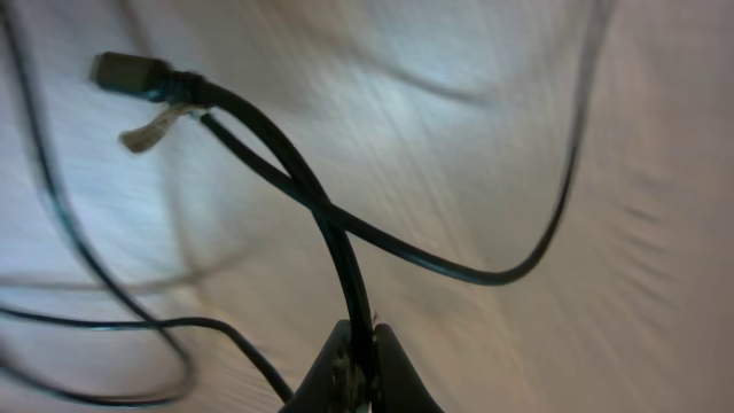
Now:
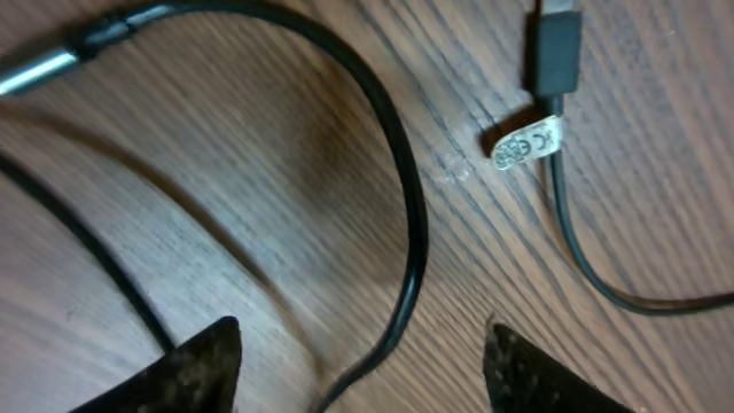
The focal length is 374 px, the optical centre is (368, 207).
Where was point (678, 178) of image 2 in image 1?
[457, 33]
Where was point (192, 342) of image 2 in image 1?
on the gripper
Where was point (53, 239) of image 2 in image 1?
out of view
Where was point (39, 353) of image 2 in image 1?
out of view
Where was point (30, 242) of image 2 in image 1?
out of view
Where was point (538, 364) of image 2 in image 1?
on the gripper
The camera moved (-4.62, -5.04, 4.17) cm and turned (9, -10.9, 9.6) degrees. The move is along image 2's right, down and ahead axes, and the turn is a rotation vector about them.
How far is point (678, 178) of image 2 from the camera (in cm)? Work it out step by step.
In image 1: (457, 33)
Lens distortion: small
With the camera's turn undone = (457, 33) rotated by (-9, 10.9, -9.6) degrees = (502, 75)
Disparity in x = 502 - 678 = -176 px
Pixels from centre = 502 - 368 = 134 px
Depth = (focal length × move right - pixels from centre × move ahead) / disparity = (374 × (-4.62) - 134 × 4.17) / (-176) = (-1727.88 - 558.78) / (-176) = -2286.66 / (-176) = 13.0 cm
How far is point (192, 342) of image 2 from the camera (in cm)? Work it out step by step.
In image 1: it moves with the camera, so can't triangulate
Depth by eye ≈ 7.6 cm
